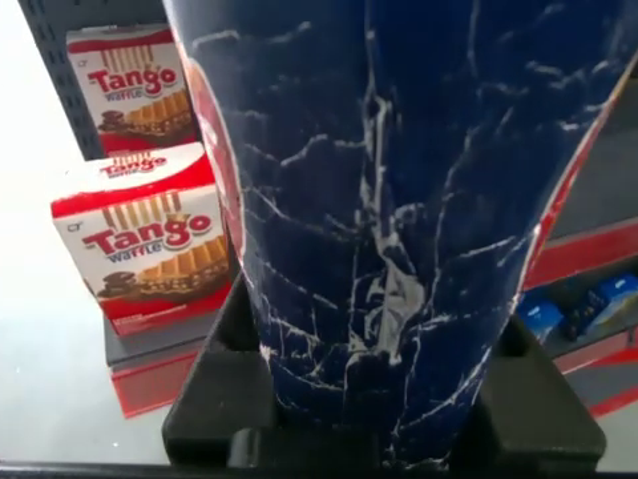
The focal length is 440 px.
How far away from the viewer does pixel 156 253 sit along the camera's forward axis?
0.310 m

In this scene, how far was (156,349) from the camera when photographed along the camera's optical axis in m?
0.359

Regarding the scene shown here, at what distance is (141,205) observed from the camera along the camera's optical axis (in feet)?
0.902

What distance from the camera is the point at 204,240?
12.59 inches

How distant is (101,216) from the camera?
0.876ft

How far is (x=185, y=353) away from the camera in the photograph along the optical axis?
0.365m

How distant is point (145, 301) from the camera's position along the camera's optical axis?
33.8cm

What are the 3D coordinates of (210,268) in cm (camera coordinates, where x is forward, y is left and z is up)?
(34.2, 8.5, -2.3)

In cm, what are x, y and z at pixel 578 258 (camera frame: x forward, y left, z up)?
(50.4, -29.7, -2.2)

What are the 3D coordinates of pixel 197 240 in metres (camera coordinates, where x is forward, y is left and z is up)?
(0.317, 0.088, -0.001)

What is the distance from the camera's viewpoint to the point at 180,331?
37.0 cm

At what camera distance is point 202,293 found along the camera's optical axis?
1.178 feet
